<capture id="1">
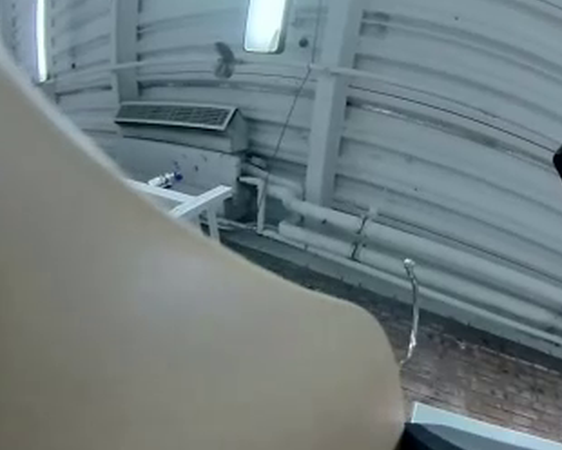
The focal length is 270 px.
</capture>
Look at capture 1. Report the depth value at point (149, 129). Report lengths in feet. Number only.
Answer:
7.2
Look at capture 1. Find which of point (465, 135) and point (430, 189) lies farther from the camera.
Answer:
point (430, 189)
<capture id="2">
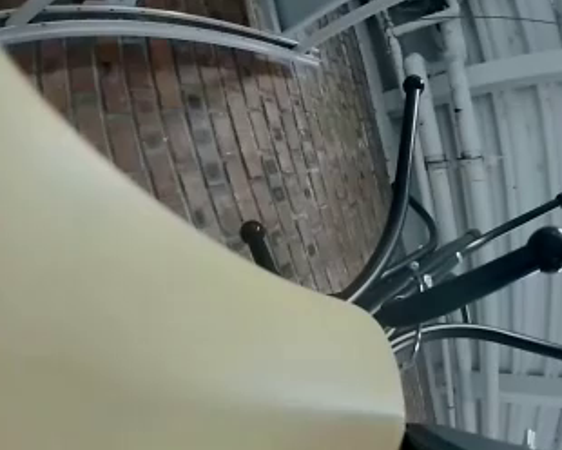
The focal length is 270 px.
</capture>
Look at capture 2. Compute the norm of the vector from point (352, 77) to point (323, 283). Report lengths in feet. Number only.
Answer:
3.1
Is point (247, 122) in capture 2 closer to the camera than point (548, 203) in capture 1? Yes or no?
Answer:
yes
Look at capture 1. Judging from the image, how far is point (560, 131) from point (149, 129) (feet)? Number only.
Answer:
8.8
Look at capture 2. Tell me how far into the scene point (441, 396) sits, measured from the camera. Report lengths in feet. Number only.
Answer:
4.5
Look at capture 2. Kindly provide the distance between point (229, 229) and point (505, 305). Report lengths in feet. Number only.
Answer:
5.4
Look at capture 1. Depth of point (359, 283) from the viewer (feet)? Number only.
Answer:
5.3
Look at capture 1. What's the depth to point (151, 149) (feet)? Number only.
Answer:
7.2
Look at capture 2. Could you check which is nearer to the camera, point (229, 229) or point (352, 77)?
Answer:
point (229, 229)
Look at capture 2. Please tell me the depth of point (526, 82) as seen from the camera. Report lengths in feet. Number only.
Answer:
3.1
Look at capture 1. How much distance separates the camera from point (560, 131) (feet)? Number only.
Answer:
3.1
